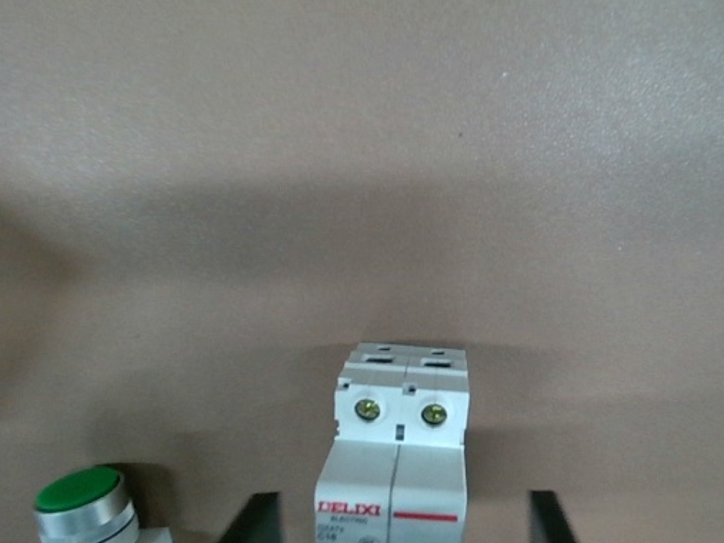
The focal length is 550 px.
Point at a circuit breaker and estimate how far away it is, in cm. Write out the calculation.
Location: (399, 502)
Edge pixels: (314, 496), (466, 500)
Apparent span = sqrt((466 - 314)^2 + (500 - 496)^2) = 152 px
Physical span ≈ 3.6 cm
Distance = focal length * physical span / apparent span = 550 * 3.6 / 152 = 13.0 cm
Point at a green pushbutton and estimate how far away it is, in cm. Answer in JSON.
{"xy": [83, 517], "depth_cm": 17.9}
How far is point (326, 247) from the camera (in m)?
0.180
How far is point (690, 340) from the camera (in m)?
0.185
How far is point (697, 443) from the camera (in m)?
0.195
